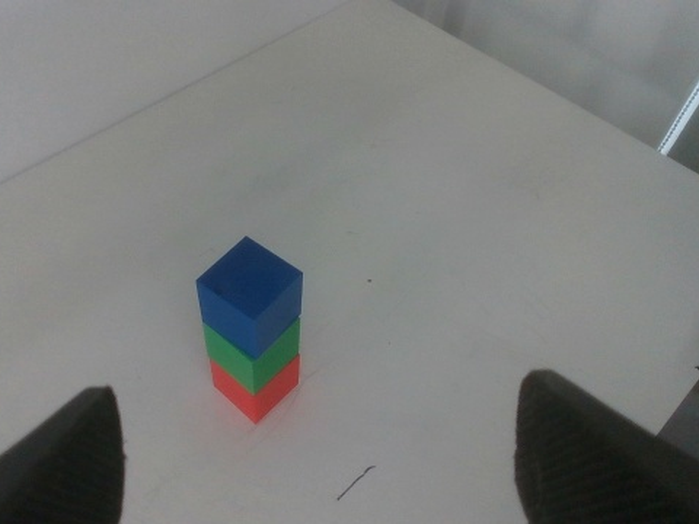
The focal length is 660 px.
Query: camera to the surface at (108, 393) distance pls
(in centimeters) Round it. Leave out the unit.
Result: 11
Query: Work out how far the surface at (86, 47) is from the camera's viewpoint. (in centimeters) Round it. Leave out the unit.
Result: 65
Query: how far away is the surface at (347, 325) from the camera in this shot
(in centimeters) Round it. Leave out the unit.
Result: 60
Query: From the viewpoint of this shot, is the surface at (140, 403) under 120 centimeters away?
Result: Yes
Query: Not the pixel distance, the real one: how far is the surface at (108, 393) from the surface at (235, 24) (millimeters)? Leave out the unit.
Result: 745
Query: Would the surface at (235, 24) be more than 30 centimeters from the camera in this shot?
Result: Yes
